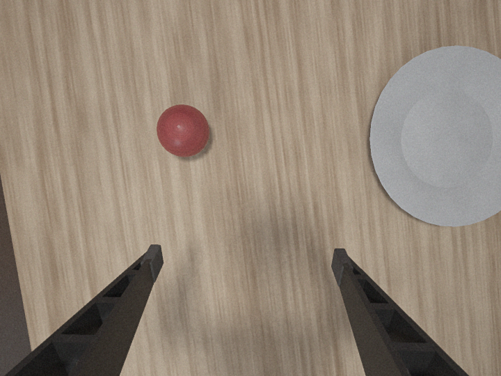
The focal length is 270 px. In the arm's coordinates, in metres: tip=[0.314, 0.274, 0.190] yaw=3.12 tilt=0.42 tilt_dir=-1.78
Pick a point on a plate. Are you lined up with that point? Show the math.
Plate: pixel (442, 136)
Going straight down, the gripper lands at: (239, 220)
Error right in the image: about 0.193 m
Error up in the image: about 0.082 m
Image right, in the arm's axes = (cos(yaw), sin(yaw)) = (cos(3.12), sin(3.12)) = (-1.000, 0.022)
Image up, in the arm's axes = (-sin(yaw), cos(yaw)) = (-0.022, -1.000)
Move = error right * image right + error up * image up = 0.193 * (-1.000, 0.022) + 0.082 * (-0.022, -1.000) = (-0.195, -0.078) m
Target = tip + move = (0.314, 0.274) + (-0.195, -0.078) = (0.119, 0.196) m
Length of the move = sqrt((-0.195)^2 + (-0.078)^2) = 0.210 m
Lined up (within 0.02 m)? 0.210 >= 0.02, so no
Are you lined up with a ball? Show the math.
Ball: pixel (183, 130)
Going straight down, the gripper lands at: (239, 220)
Error right in the image: about -0.046 m
Error up in the image: about 0.075 m
Image right, in the arm's axes = (cos(yaw), sin(yaw)) = (cos(3.12), sin(3.12)) = (-1.000, 0.022)
Image up, in the arm's axes = (-sin(yaw), cos(yaw)) = (-0.022, -1.000)
Move = error right * image right + error up * image up = -0.046 * (-1.000, 0.022) + 0.075 * (-0.022, -1.000) = (0.044, -0.076) m
Target = tip + move = (0.314, 0.274) + (0.044, -0.076) = (0.358, 0.198) m
Length of the move = sqrt(0.044^2 + (-0.076)^2) = 0.088 m
Lined up (within 0.02 m)? 0.088 >= 0.02, so no
